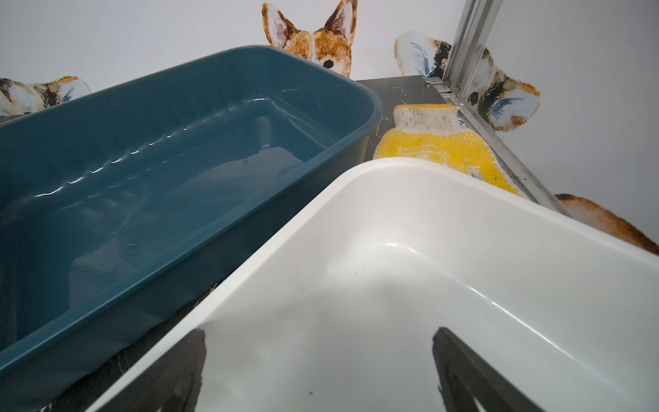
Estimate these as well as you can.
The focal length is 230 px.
> Between the surface at <165, 373> and the surface at <172, 214>, how much farther out is the latter?
Seen from the camera, the surface at <172, 214> lies further off than the surface at <165, 373> by about 0.148 m.
> Looking at this photo, what's the depth of the surface at <482, 183>?
The surface at <482, 183> is at a depth of 0.135 m.
> Which is farther from the spot the photo was taken from, the surface at <120, 194> or the surface at <399, 294>?
When the surface at <120, 194> and the surface at <399, 294> are compared by camera distance, the farther is the surface at <120, 194>.
> i need the depth for the surface at <572, 370>
The distance from the camera to the surface at <572, 370> comes out to 0.129 m.
> Can you measure the surface at <399, 294> to the surface at <572, 370>?
The surface at <399, 294> and the surface at <572, 370> sit about 0.096 m from each other.
> From the camera, how far is the surface at <582, 332>?
The distance from the camera to the surface at <582, 332> is 0.124 m.
> Say how far the surface at <120, 194> is from the surface at <482, 183>.
As the crow flies, the surface at <120, 194> to the surface at <482, 183> is 0.321 m.
